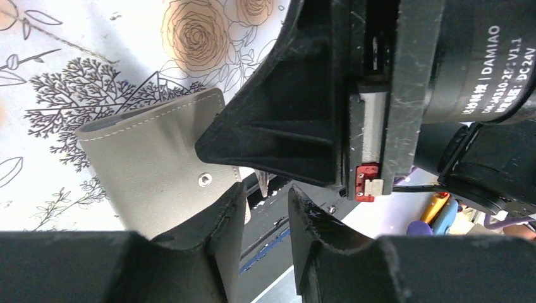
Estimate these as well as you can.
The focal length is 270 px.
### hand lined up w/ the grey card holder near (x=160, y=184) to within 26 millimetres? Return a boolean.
False

